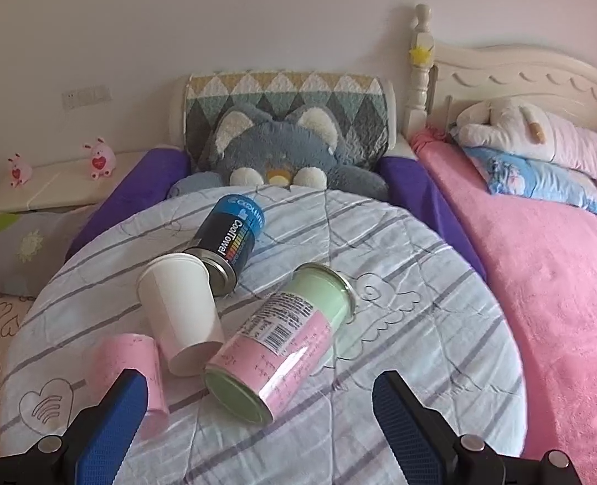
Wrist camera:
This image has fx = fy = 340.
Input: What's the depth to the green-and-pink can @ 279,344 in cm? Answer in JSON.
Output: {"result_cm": 23.0}
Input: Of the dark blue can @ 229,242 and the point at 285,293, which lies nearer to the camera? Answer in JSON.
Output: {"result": "point at 285,293"}
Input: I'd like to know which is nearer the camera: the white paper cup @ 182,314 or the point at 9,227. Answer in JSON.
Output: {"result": "white paper cup @ 182,314"}
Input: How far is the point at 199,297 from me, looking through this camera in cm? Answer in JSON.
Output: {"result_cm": 27.7}
